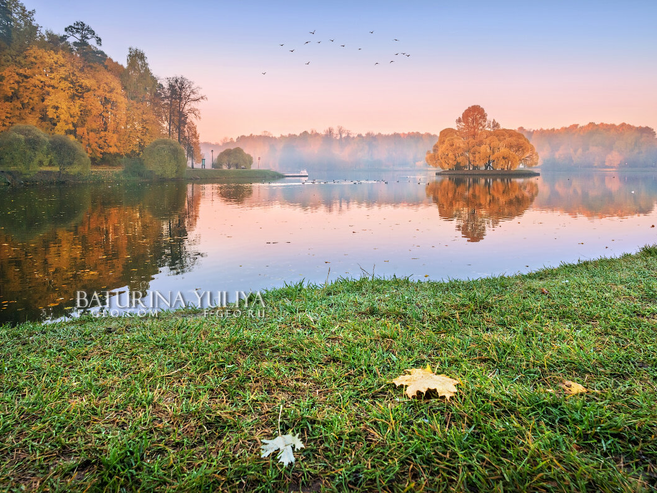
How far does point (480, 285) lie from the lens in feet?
17.0

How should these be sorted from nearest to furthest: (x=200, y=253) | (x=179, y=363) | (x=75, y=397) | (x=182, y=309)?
(x=75, y=397) < (x=179, y=363) < (x=182, y=309) < (x=200, y=253)

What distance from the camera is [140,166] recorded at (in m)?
49.2

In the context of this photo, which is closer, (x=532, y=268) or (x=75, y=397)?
(x=75, y=397)

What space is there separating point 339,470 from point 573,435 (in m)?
1.07

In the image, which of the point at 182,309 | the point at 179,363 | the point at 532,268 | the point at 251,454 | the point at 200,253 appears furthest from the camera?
the point at 200,253

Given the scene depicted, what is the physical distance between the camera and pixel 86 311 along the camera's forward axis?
5.56 metres

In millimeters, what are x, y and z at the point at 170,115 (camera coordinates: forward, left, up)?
(59969, 22727, 18806)

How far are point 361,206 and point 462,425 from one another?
62.4ft

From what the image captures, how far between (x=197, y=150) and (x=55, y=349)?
67980 millimetres

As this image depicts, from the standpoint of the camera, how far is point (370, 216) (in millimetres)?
16605

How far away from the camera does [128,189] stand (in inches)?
1239

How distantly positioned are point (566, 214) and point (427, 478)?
57.6ft

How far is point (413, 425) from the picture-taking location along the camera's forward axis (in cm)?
192

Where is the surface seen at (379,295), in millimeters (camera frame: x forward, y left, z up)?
(4665, -581, -559)

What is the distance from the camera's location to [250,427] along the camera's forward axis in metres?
1.98

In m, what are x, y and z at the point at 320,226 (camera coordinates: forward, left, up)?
(13.56, 0.25, 0.65)

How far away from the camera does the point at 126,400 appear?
2.25 meters

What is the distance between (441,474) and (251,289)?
16.7 feet

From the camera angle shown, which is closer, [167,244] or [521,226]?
[167,244]

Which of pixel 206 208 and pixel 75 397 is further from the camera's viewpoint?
pixel 206 208

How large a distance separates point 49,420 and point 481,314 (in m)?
3.16

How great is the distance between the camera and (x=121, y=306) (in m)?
5.75
